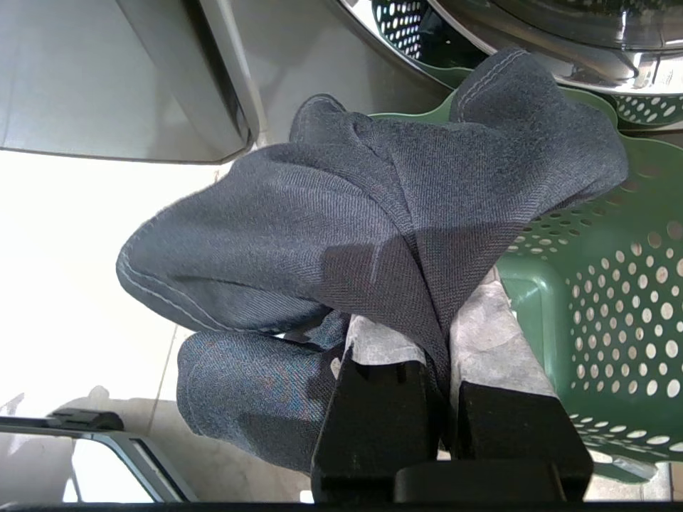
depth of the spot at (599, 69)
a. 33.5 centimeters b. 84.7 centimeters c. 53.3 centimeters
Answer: a
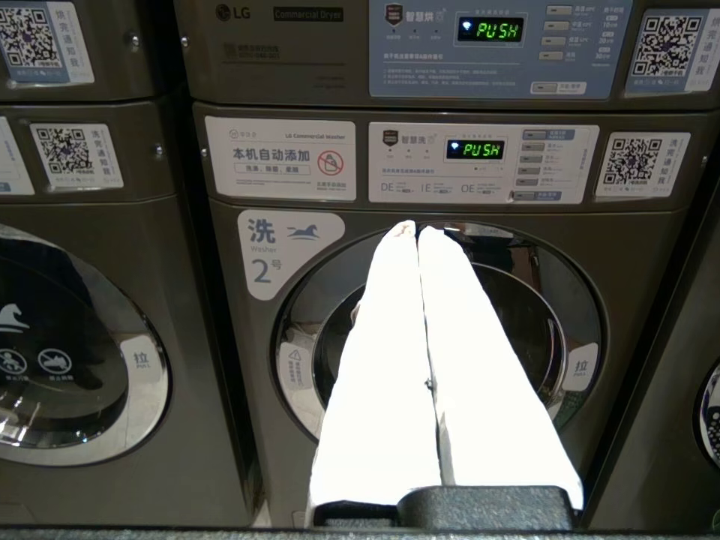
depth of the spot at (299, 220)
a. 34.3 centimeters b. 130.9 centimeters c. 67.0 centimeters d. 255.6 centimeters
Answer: c
